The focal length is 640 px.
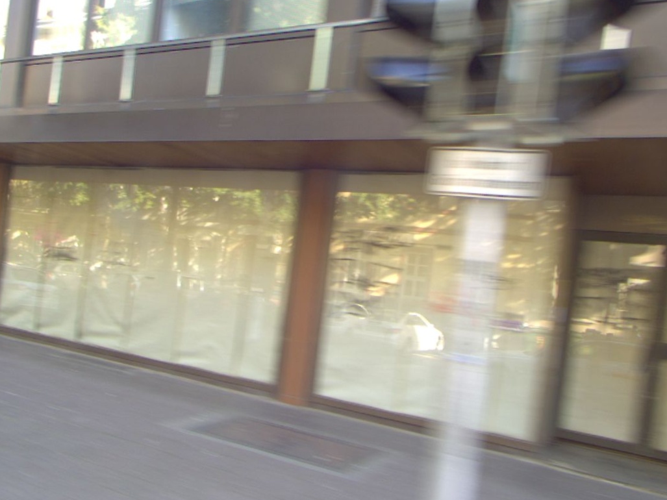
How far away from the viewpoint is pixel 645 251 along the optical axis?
23.6 ft

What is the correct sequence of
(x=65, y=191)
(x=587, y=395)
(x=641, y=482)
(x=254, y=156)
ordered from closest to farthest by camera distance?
(x=641, y=482) → (x=587, y=395) → (x=254, y=156) → (x=65, y=191)

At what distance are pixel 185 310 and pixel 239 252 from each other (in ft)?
3.76

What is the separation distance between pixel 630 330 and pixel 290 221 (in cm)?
398

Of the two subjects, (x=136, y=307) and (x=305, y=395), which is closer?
(x=305, y=395)

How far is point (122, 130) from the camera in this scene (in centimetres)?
741

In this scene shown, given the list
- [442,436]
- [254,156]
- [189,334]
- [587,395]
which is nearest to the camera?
[442,436]

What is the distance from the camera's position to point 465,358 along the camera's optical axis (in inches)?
270

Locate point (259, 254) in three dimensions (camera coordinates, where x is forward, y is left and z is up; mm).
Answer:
(8070, 949, -59)

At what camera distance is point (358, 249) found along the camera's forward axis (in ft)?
24.7

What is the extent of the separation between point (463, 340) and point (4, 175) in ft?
26.2

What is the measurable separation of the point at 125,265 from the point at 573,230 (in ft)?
19.3

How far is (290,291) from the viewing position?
7.76m

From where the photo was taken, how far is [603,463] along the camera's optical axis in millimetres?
6678

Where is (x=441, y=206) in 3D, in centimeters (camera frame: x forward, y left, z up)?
(717, -116, 44)

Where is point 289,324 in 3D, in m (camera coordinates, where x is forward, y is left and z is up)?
(7.72, 0.54, -0.87)

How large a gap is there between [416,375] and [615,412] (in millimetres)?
2176

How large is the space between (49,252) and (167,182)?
251cm

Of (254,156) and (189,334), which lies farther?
(189,334)

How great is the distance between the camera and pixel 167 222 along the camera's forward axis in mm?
8800

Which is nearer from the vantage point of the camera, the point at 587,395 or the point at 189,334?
the point at 587,395

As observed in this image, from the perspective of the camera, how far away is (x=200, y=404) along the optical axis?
692 cm

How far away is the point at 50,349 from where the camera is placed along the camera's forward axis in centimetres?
920
